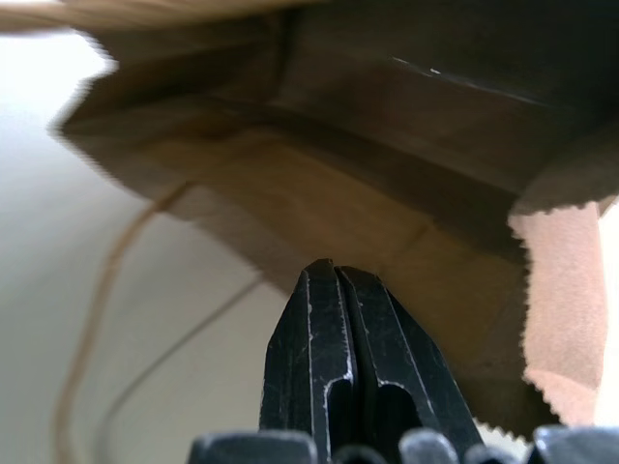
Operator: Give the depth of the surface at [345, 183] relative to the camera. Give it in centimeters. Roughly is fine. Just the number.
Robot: 14
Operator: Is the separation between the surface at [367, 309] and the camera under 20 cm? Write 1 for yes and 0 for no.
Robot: 1
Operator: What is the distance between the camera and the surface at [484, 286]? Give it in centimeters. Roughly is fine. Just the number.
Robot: 9
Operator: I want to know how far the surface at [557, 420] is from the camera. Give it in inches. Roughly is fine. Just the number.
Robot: 3
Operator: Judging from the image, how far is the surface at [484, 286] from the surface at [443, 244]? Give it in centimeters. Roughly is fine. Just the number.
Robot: 2
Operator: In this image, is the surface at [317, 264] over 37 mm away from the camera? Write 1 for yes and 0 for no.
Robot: 1
